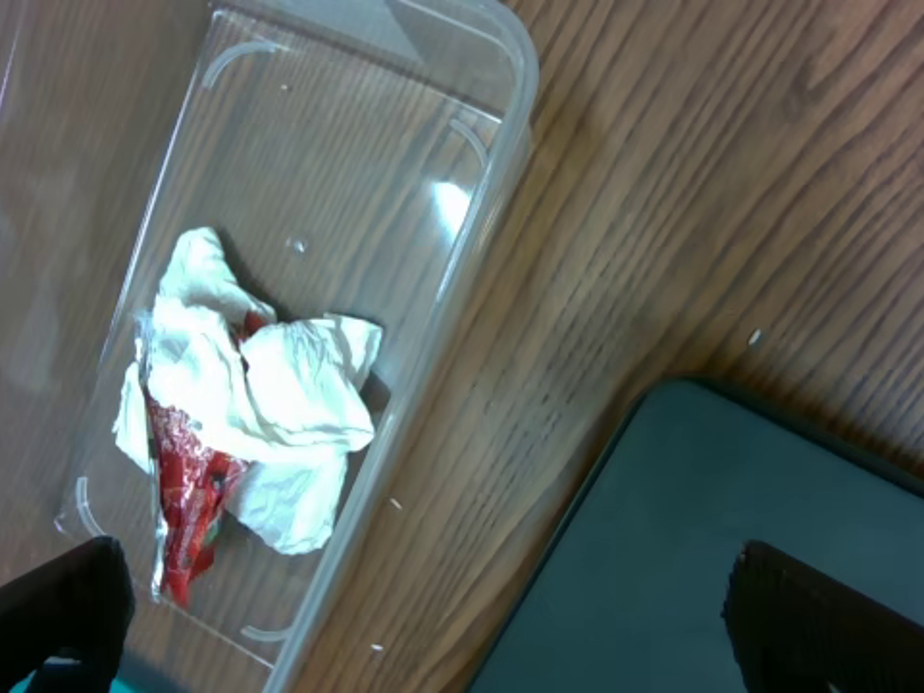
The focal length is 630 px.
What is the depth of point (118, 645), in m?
0.094
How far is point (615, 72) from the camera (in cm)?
24.1
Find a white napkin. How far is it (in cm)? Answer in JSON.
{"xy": [280, 414], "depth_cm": 26.0}
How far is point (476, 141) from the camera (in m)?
0.259
